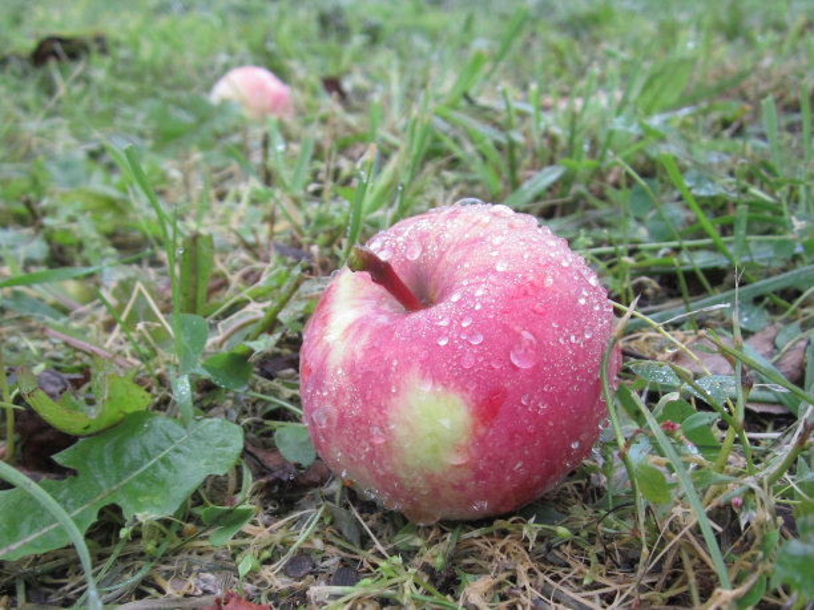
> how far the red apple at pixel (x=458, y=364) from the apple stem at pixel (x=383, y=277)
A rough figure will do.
3 cm
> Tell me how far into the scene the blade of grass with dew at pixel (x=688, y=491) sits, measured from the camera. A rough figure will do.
19 cm
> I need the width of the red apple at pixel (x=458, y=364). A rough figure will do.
7 cm
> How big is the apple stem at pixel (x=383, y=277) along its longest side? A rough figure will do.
2 cm
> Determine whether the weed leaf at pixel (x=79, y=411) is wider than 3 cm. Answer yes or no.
no
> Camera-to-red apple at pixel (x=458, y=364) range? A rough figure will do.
20 cm
